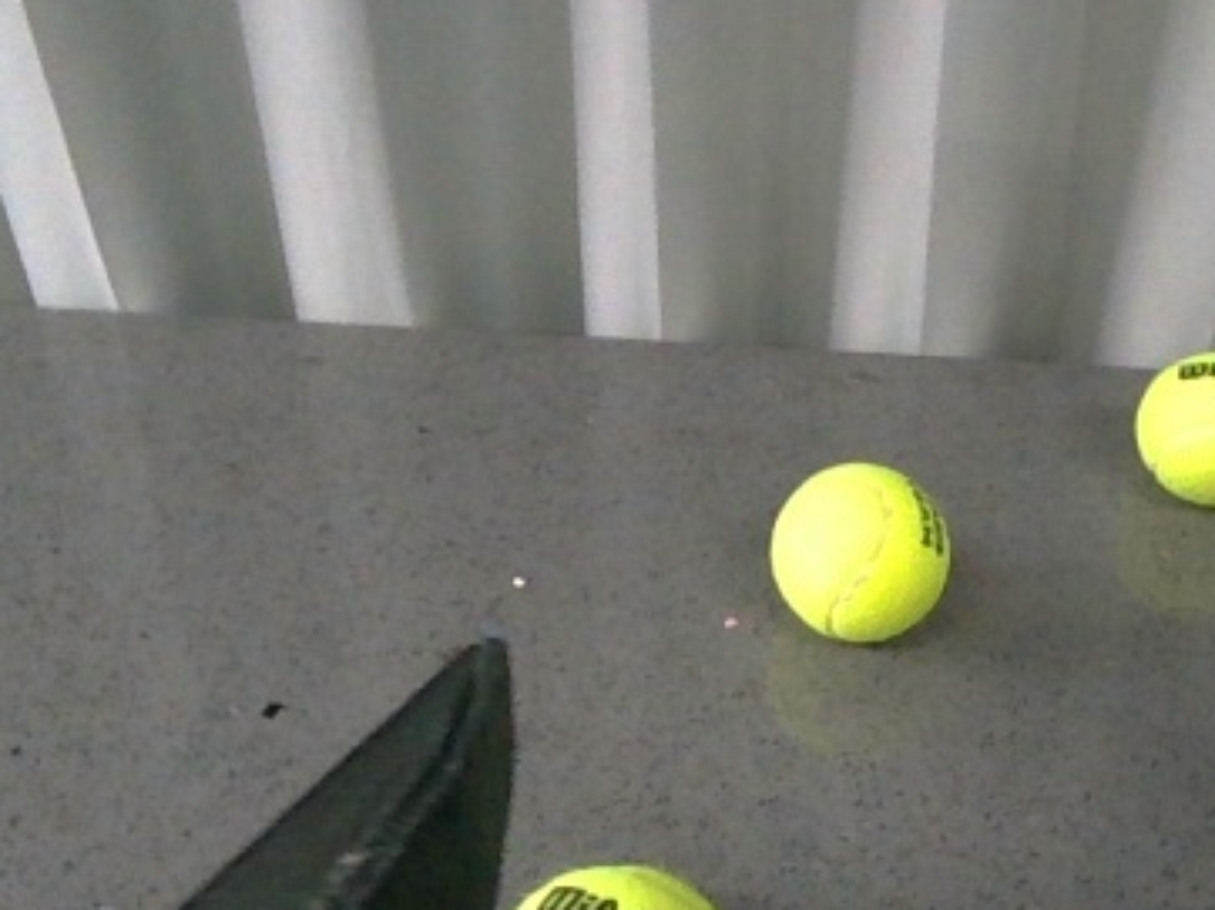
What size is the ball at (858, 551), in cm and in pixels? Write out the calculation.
True size ~ 6.6 cm
Opposite edges: (796, 489), (924, 617)
Size in pixels = sqrt((924 - 796)**2 + (617 - 489)**2) = 181 px
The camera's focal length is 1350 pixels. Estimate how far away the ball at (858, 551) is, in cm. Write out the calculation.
Distance from the camera = focal length * true size / size in pixels = 1350 * 6.6 / 181 = 49.2 cm
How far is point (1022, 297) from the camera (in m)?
0.716
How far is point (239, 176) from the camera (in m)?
0.695
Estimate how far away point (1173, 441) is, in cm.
58.2
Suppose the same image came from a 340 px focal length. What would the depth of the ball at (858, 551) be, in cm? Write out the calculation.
Distance from the camera = focal length * true size / size in pixels = 340 * 6.6 / 181 = 12.4 cm
